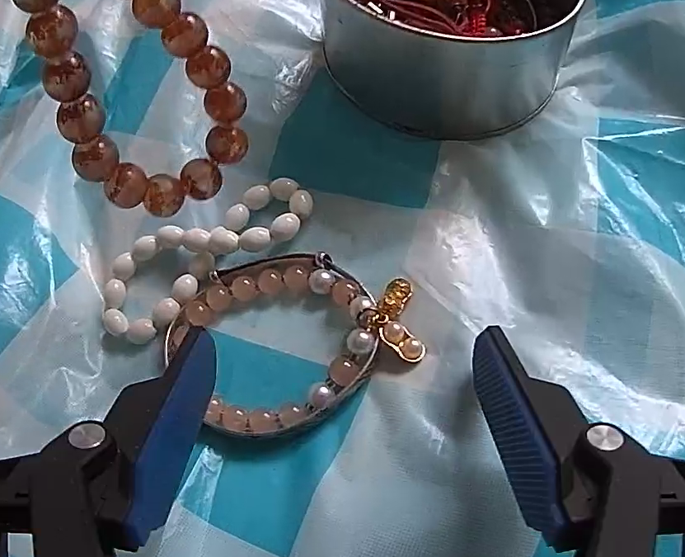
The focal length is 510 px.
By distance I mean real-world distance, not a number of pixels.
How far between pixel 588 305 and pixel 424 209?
60mm

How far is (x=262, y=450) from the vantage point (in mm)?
132

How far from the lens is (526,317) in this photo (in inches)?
5.38

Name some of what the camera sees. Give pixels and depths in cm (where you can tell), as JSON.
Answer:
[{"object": "pink bead bangle", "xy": [271, 356]}, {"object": "round metal tin", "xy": [448, 73], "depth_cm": 14.5}, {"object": "white bead bracelet", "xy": [197, 259]}]

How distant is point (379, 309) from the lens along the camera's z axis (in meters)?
0.14

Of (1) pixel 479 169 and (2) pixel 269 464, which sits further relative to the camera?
(1) pixel 479 169

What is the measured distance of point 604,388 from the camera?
0.397 ft

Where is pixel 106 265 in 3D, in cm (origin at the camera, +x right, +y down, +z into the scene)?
(-8.3, -0.3, 16.7)

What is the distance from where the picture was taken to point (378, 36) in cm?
14.2

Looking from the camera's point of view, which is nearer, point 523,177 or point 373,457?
point 373,457

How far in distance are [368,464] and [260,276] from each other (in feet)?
0.21

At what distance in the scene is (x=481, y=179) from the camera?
0.16 m

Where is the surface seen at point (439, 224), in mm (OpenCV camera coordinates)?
(30, -16, 155)

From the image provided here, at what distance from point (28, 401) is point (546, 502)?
0.14m

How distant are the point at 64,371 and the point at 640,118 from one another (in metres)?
0.21

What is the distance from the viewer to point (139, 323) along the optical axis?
154 millimetres

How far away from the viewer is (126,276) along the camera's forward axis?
0.532 ft

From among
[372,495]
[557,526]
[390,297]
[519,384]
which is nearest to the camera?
[557,526]
